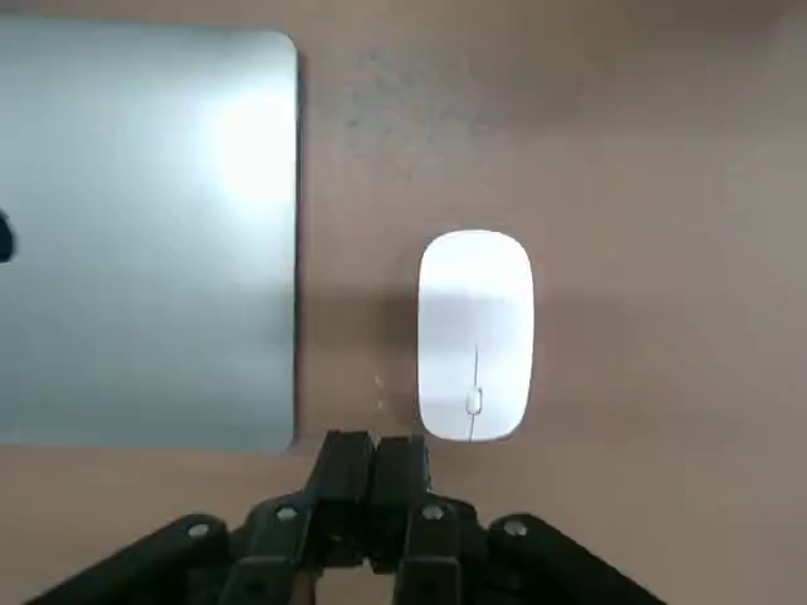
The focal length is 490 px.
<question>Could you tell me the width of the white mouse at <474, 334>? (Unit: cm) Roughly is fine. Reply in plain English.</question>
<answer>The breadth of the white mouse at <474, 334> is about 6 cm.</answer>
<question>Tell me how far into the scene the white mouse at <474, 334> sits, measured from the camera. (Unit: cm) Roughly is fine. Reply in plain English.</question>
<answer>In camera coordinates, the white mouse at <474, 334> has a depth of 25 cm.</answer>
